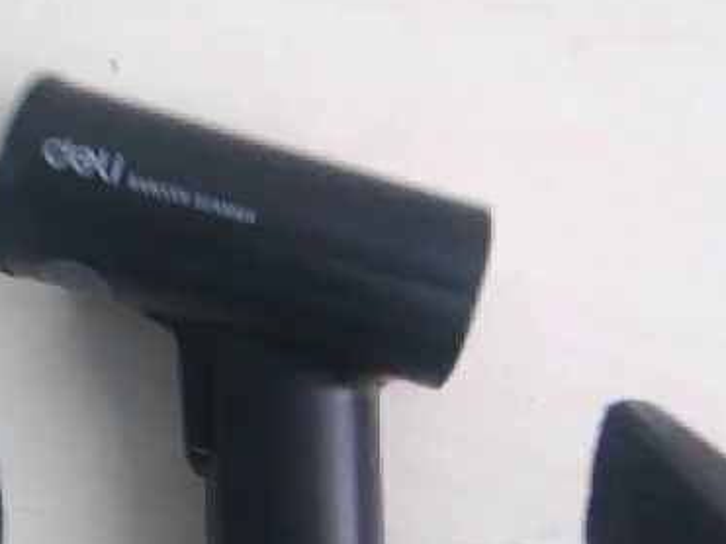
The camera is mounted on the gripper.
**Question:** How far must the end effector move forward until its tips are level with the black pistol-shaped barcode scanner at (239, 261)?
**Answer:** 0.063 m

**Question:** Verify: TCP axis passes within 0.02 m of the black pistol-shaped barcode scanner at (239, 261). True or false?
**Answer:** true

